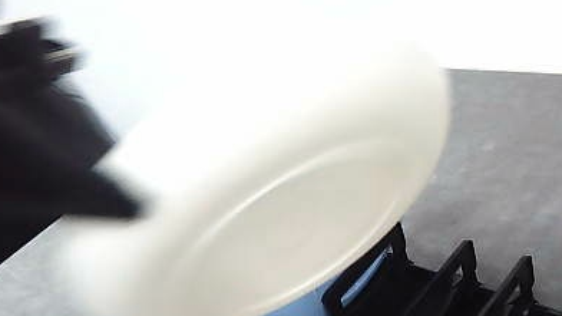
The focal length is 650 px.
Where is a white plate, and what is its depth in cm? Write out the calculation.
Pixel: (274, 173)
Endpoints: (90, 309), (428, 57)
Apparent span = √((428 − 90)² + (309 − 57)²) = 422 px
Actual span ≈ 18.1 cm
Depth = focal length × actual span / apparent span = 650 × 18.1 / 422 = 27.9 cm
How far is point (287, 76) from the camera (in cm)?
24.7
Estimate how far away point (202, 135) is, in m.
0.245
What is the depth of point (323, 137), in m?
0.261
